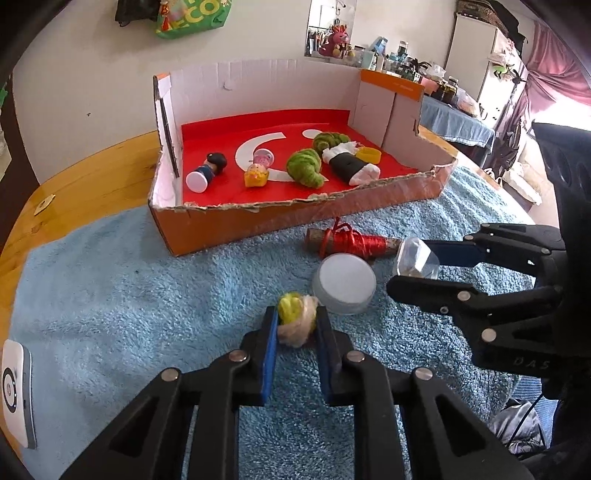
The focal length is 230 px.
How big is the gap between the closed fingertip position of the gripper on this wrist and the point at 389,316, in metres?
0.059

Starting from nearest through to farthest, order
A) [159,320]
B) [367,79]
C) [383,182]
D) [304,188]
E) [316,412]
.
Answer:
[316,412], [159,320], [383,182], [304,188], [367,79]

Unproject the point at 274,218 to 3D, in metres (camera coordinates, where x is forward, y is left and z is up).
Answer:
(0.147, 0.014, 0.025)

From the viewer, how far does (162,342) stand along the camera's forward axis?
0.354ft

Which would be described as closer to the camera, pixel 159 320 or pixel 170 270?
pixel 159 320

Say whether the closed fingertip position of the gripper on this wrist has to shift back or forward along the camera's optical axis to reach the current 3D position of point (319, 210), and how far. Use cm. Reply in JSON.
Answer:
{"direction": "forward", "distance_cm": 3.0}

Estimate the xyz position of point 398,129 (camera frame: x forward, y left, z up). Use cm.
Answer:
(24.5, -13.6, 16.9)

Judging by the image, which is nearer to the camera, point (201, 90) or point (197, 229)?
point (197, 229)

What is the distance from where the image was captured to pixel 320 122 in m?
0.308

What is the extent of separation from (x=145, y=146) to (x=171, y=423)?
1.262 feet

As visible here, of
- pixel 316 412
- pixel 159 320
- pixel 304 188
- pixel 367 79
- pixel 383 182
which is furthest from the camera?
pixel 367 79

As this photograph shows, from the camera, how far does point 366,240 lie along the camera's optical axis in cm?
15.0

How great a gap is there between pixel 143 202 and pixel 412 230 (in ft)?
0.854

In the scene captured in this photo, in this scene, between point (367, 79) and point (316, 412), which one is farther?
point (367, 79)

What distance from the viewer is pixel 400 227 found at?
18.1cm

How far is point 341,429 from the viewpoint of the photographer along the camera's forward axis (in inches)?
3.49

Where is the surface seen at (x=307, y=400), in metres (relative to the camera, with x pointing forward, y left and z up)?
(0.098, -0.006, -0.073)

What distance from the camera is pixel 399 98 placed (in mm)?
219

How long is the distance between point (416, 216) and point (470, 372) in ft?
0.483

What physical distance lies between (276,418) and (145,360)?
80mm

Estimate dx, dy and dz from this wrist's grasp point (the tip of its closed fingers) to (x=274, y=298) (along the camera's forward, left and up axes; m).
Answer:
(0.003, 0.013, 0.009)

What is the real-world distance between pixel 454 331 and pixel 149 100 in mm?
1212

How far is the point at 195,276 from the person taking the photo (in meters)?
0.137

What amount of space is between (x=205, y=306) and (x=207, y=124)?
9.68 inches

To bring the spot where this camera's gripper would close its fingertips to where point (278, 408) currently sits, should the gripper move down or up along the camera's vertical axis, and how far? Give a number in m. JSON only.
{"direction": "down", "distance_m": 0.041}

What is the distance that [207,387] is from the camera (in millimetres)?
61

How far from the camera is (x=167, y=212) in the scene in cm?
11.1
